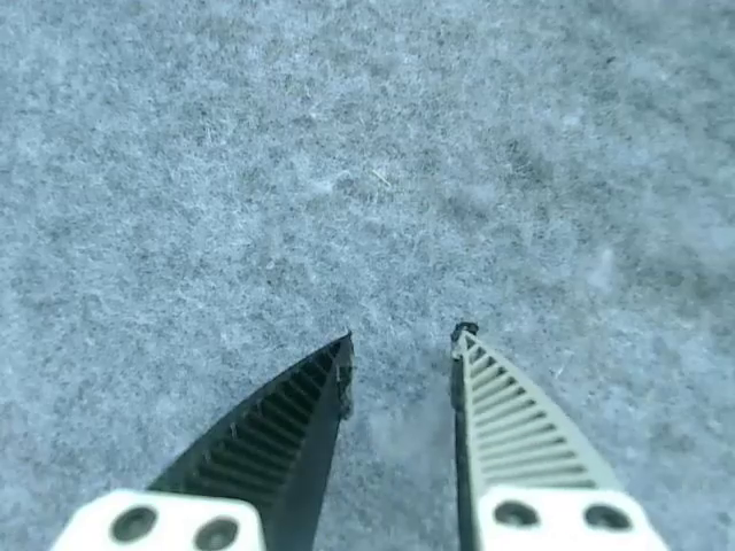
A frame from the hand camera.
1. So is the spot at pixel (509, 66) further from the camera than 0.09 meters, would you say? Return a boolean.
True
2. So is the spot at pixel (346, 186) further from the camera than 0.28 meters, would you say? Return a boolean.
False
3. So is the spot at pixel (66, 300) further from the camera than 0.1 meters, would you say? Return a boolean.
True
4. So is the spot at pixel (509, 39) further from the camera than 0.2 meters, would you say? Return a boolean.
False
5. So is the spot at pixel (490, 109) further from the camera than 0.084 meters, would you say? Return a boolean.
True
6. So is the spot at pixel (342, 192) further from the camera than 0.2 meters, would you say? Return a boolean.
False
